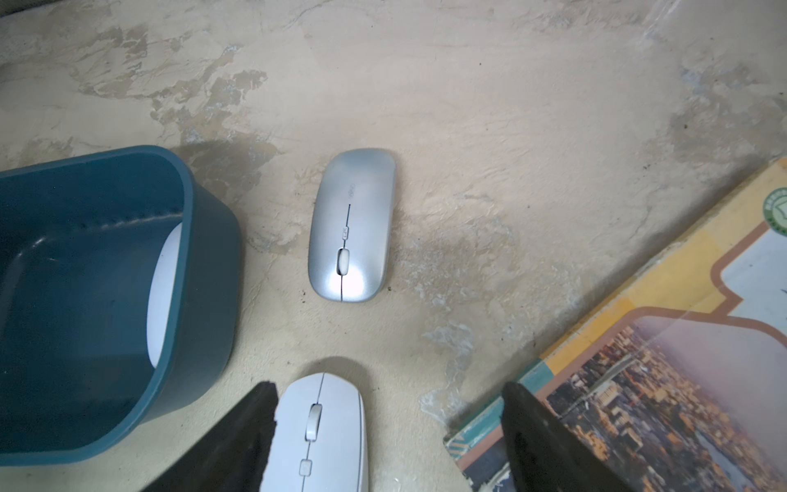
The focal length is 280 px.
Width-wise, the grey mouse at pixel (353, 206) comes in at 56 mm.
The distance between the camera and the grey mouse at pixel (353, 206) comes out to 192 mm.
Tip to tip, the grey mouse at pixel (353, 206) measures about 107 mm.
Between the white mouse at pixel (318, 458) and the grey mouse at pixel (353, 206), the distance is 140 mm.
